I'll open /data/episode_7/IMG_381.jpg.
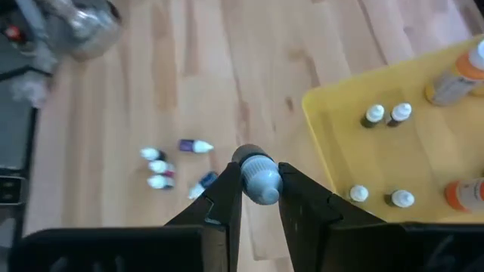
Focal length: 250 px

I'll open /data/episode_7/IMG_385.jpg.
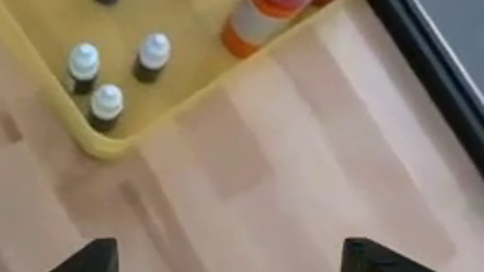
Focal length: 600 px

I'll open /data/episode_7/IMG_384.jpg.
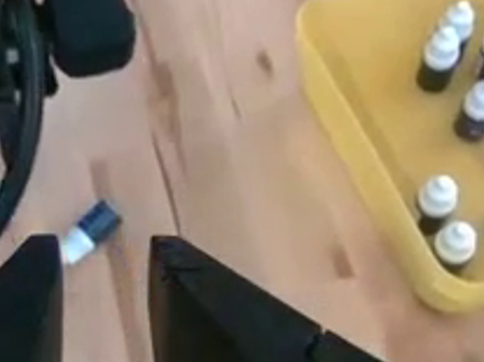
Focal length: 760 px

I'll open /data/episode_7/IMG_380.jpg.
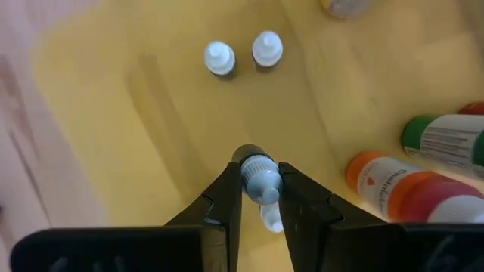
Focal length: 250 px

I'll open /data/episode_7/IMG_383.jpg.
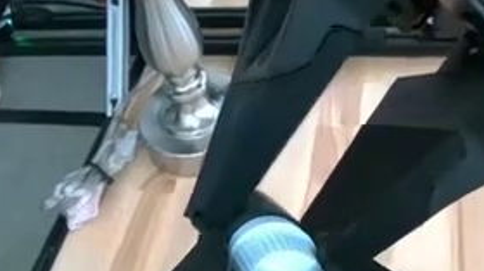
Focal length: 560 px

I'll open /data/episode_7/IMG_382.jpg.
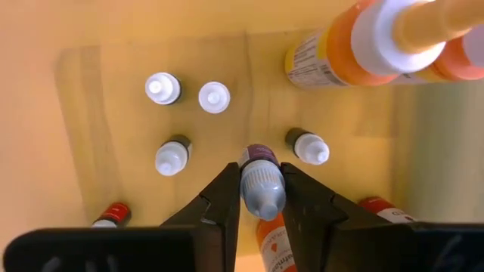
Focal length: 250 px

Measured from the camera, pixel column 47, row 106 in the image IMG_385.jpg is 14.5 in away.
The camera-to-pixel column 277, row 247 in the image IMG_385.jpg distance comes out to 15.3 in.
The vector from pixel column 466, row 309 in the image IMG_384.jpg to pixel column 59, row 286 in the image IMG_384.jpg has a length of 14.5 in.
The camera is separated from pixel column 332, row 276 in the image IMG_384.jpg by 17.7 in.
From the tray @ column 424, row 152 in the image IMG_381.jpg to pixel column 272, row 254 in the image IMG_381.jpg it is 8.9 in.
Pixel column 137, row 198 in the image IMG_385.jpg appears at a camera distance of 14.5 in.
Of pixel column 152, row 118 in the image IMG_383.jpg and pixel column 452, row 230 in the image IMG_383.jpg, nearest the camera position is pixel column 452, row 230 in the image IMG_383.jpg.
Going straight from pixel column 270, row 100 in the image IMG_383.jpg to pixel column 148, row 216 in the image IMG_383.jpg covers 18.7 in.
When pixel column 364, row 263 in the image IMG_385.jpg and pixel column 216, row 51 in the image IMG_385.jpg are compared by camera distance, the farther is pixel column 216, row 51 in the image IMG_385.jpg.
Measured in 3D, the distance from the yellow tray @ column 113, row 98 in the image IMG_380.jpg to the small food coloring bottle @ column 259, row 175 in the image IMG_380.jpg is 5.7 in.
